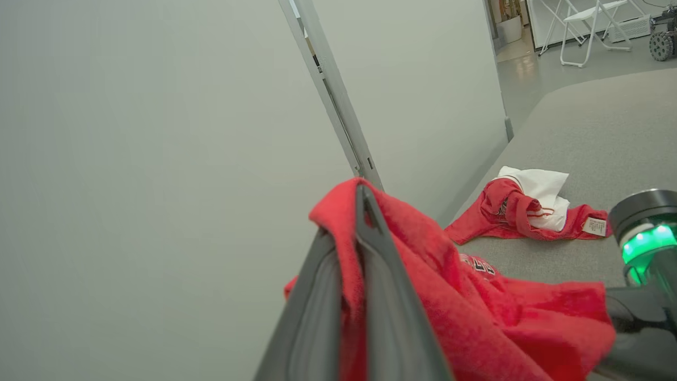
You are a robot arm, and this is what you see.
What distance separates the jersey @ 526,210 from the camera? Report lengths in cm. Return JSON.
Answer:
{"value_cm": 45}
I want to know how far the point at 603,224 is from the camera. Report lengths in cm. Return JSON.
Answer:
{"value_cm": 40}
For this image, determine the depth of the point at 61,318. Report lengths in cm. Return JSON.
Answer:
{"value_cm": 41}
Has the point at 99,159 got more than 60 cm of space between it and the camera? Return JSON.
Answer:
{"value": false}
